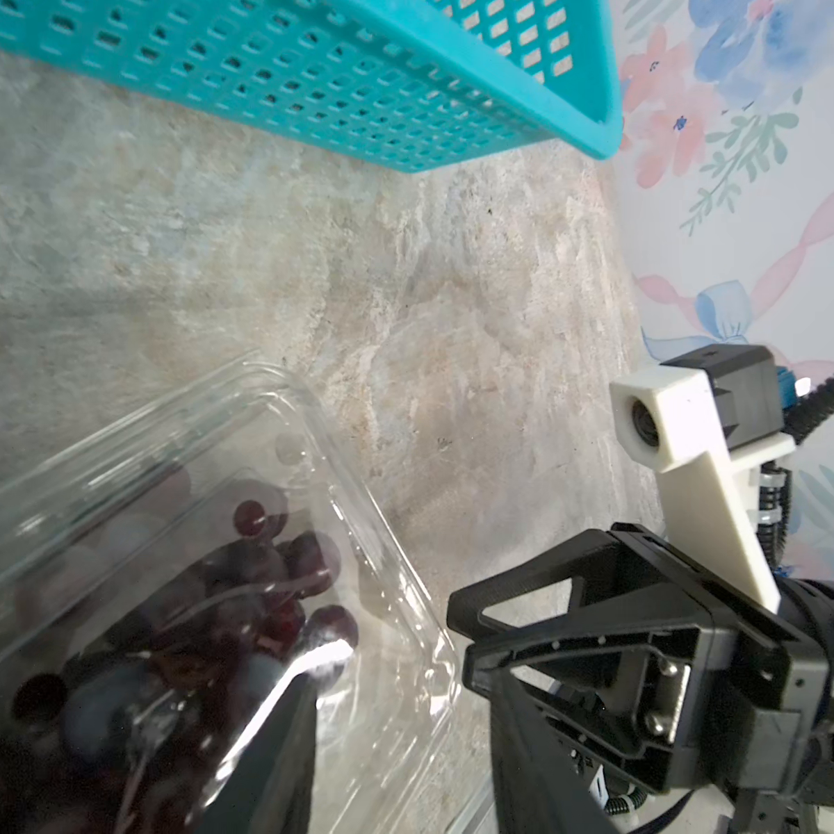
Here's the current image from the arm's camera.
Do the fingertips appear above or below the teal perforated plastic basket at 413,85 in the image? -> below
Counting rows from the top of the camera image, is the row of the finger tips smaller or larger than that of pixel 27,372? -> larger
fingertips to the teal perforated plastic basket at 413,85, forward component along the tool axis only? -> 136 millimeters
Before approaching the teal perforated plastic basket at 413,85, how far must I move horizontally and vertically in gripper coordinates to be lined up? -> 3 millimeters right and 114 millimeters up
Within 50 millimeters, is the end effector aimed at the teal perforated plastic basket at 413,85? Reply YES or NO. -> NO
